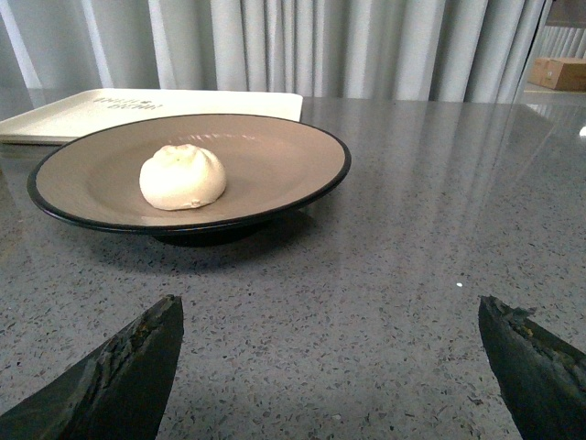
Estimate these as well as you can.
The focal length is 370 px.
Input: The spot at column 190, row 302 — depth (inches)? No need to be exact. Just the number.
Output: 8
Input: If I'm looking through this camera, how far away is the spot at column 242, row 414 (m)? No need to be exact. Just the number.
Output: 0.15
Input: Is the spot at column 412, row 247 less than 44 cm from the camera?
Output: yes
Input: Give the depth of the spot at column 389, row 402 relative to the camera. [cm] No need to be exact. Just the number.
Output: 15
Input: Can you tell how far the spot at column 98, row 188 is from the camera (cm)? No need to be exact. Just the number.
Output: 26
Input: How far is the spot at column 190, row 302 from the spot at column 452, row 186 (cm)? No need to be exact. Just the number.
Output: 27
